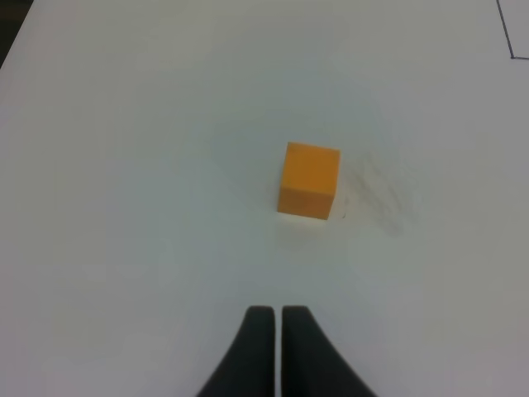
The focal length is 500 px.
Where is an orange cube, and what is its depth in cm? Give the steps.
Pixel: (309, 181)
Edges: (303, 215), (315, 146)
Size in pixels = √((315 − 303)² + (215 − 146)²) = 70 px
Actual size ≈ 4.9 cm
Distance = focal length × actual size ÷ size in pixels = 500 × 4.9 ÷ 70 = 35.0 cm
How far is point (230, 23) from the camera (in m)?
0.45
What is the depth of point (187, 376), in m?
0.30
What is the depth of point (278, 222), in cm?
35.3
